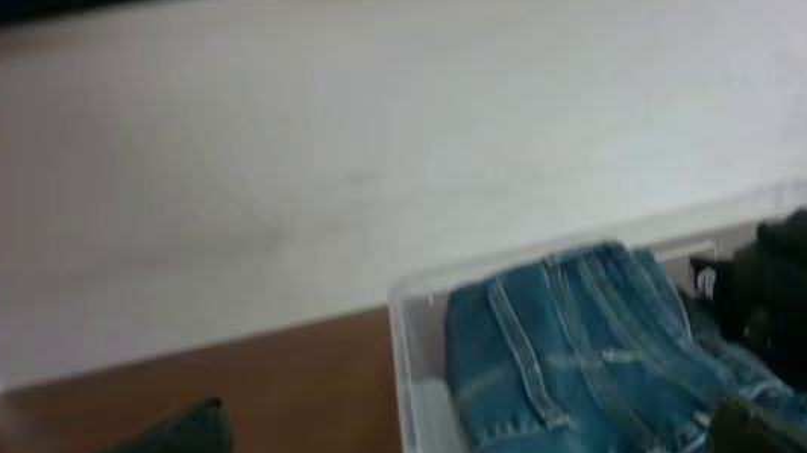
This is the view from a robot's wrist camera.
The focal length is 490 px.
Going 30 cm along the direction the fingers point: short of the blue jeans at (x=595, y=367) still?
No.
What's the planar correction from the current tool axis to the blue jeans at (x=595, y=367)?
Right: 8.0 cm; down: 14.0 cm.
